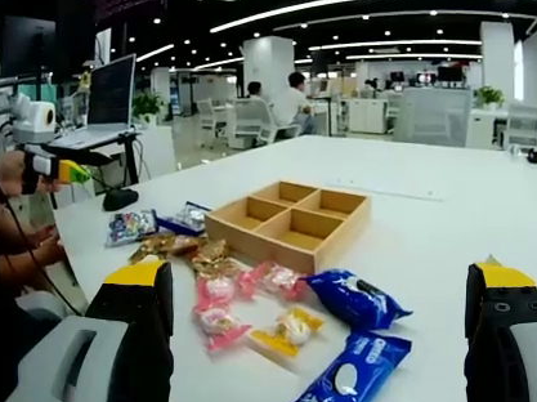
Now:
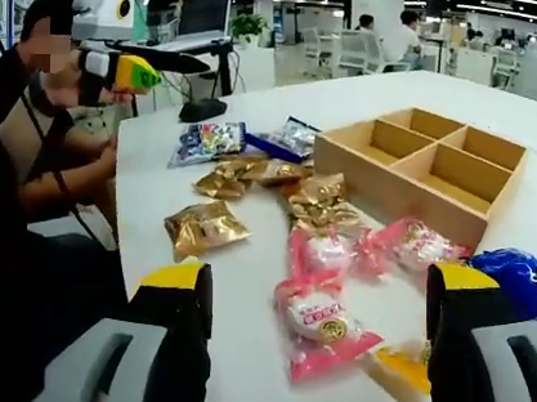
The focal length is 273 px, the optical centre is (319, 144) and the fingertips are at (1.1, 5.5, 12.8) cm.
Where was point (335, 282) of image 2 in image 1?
[224, 301]
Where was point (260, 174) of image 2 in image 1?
[171, 246]
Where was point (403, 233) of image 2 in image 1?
[265, 271]
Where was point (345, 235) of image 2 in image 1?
[228, 276]
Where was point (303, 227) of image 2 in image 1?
[203, 276]
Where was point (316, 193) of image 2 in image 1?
[209, 255]
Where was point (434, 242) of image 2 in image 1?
[283, 273]
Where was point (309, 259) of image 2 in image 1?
[208, 292]
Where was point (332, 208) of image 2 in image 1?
[220, 262]
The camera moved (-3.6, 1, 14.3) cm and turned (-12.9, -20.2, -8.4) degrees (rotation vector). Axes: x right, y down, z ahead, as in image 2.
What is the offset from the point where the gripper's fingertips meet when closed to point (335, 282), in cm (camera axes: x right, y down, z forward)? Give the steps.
Match in image 1: (224, 301)
Lens distortion: too large to triangulate
Estimated depth ≈ 16.1 cm
Right of the camera ≈ 1.0 cm
Down from the camera ≈ 9.0 cm
From the fingertips = (right, down, depth) − fingertips = (1.0, 9.0, 16.1) − (1.1, 5.5, 12.8) = (-0.1, 3.5, 3.3) cm
Between the fingers? no
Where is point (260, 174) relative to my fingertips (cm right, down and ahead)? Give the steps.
Match in image 1: (171, 246)
Lens distortion: too large to triangulate
Estimated depth ≈ 27.2 cm
Right of the camera ≈ -6.0 cm
Down from the camera ≈ 3.1 cm
From the fingertips = (right, down, depth) − fingertips = (-6.0, 3.1, 27.2) − (1.1, 5.5, 12.8) = (-7.1, -2.4, 14.4) cm
Between the fingers? no
